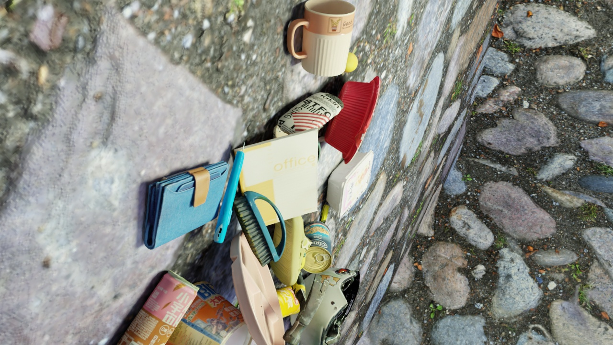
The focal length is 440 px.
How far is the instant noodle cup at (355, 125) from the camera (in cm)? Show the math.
Opposite edges: (377, 76), (345, 163)
Physical size parallel to the image plane ≈ 19.5 cm
Size in the image = √((377 − 345)² + (163 − 76)²) = 93 px
Distance = focal length × physical size ÷ size in the image = 440 × 19.5 ÷ 93 = 92.3 cm
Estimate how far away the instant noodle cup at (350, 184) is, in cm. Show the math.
Opposite edges: (372, 151), (329, 206)
Physical size parallel to the image plane ≈ 18.5 cm
Size in the image = √((372 − 329)² + (206 − 151)²) = 70 px
Distance = focal length × physical size ÷ size in the image = 440 × 18.5 ÷ 70 = 116.3 cm
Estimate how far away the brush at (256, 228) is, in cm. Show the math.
Opposite edges: (246, 191), (278, 261)
Physical size parallel to the image plane ≈ 13.3 cm
Size in the image = √((278 − 246)² + (261 − 191)²) = 77 px
Distance = focal length × physical size ÷ size in the image = 440 × 13.3 ÷ 77 = 76.0 cm
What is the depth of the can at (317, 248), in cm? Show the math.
Opposite edges: (318, 221), (317, 273)
Physical size parallel to the image plane ≈ 12.3 cm
Size in the image = √((318 − 317)² + (273 − 221)²) = 52 px
Distance = focal length × physical size ÷ size in the image = 440 × 12.3 ÷ 52 = 104.1 cm
